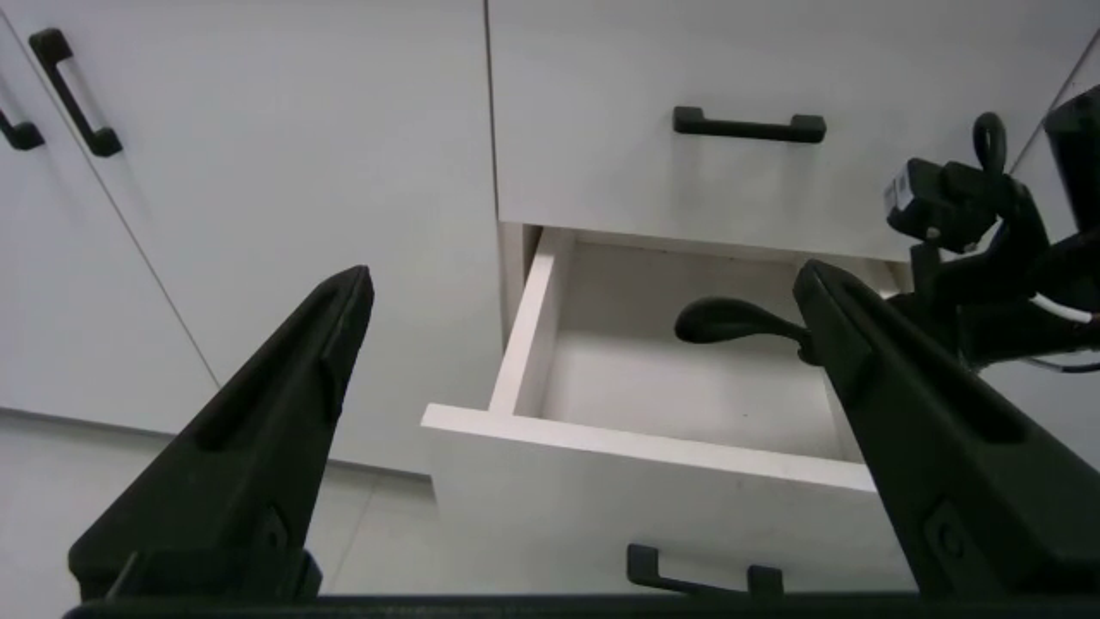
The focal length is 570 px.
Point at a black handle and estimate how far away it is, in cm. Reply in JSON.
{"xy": [803, 131], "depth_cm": 38.0}
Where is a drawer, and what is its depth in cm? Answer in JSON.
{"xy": [666, 444], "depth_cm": 32.3}
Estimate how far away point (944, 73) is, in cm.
36.2
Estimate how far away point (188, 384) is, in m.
0.71
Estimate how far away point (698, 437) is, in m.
0.53
